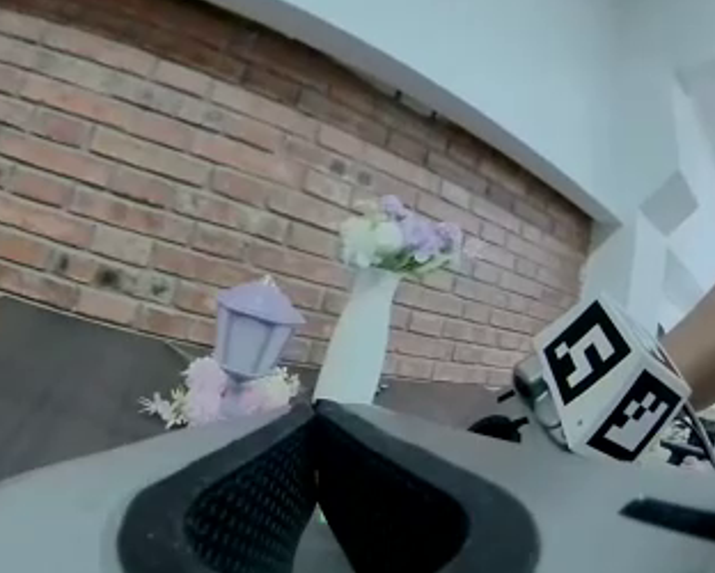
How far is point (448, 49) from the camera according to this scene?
0.684 meters

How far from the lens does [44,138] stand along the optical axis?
43.5 cm

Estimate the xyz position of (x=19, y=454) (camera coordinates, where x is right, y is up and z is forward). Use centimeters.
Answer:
(-25.1, -14.4, 18.5)

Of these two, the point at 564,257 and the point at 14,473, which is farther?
the point at 564,257

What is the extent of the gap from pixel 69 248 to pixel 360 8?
739 millimetres

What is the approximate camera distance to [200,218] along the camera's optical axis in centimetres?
60.4

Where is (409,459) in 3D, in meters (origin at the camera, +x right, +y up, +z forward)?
(0.012, -0.040, 0.079)

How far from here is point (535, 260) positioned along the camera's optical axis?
3.663 feet

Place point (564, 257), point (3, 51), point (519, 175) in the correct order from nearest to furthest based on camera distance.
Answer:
point (3, 51)
point (519, 175)
point (564, 257)

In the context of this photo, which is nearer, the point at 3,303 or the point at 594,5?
the point at 3,303

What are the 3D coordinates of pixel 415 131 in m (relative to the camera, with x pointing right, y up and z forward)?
(0.157, 0.386, 0.824)

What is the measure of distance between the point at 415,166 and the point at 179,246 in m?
0.587

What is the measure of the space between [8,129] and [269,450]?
29.52 inches

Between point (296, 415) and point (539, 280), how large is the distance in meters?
1.218

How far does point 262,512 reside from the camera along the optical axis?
76 mm

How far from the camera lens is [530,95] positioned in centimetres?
84.3

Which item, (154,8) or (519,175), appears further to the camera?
(519,175)

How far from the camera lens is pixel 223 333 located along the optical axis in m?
0.271

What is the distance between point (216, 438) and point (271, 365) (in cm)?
21.6

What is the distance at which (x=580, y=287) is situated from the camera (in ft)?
4.254

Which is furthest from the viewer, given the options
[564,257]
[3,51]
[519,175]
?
[564,257]

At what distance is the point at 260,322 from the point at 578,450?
22.9 cm

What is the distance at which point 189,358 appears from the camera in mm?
556
